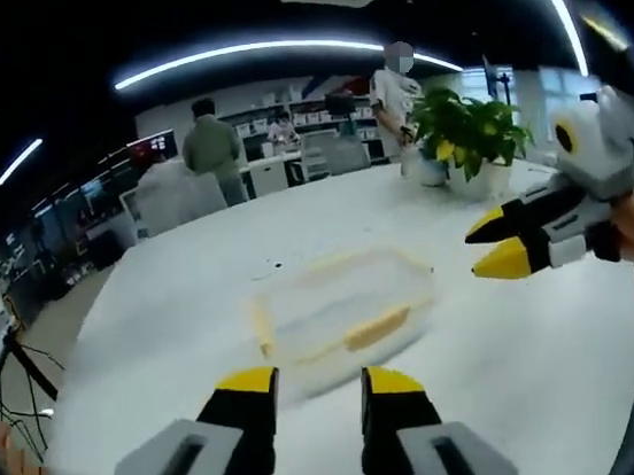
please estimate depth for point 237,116 I'd say 4.490 m.
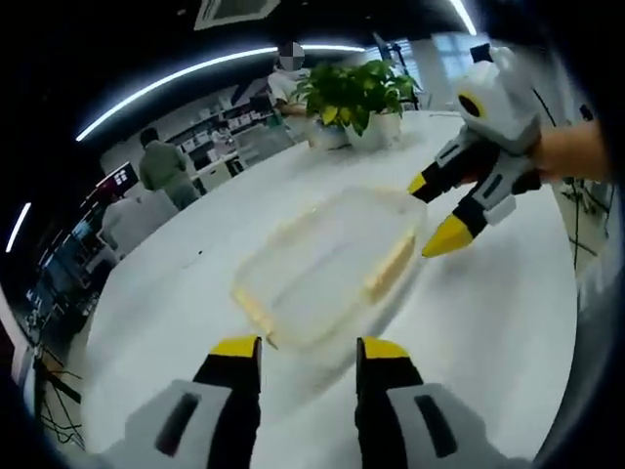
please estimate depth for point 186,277 I'd say 0.336 m.
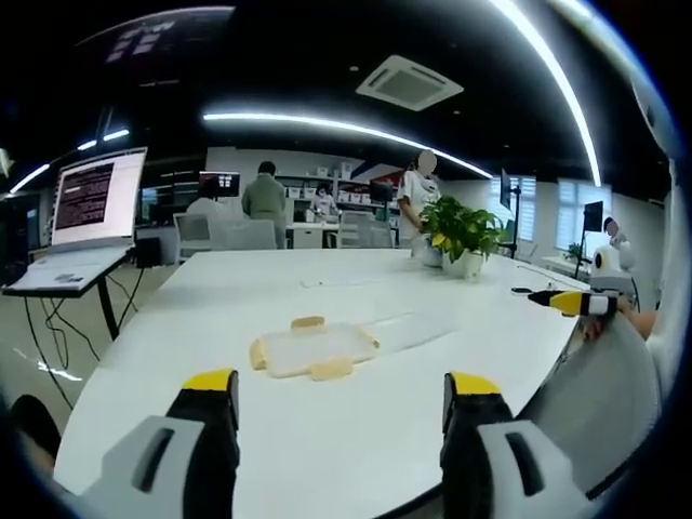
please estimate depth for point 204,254 I'd say 0.996 m.
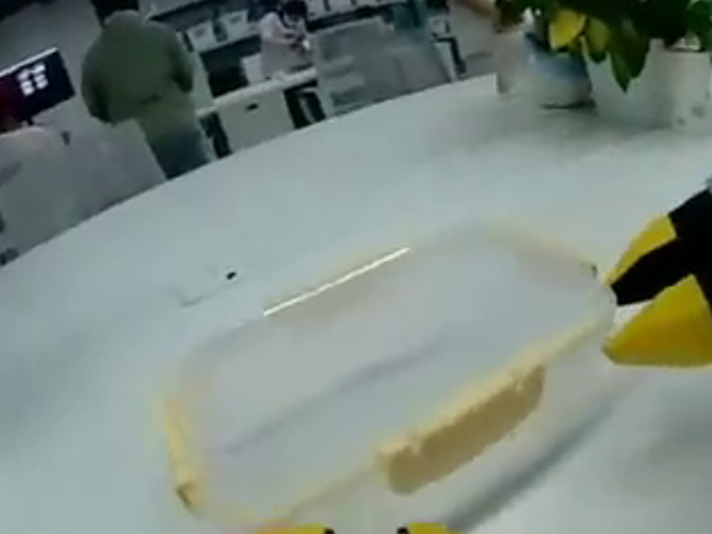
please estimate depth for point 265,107 I'd say 2.692 m.
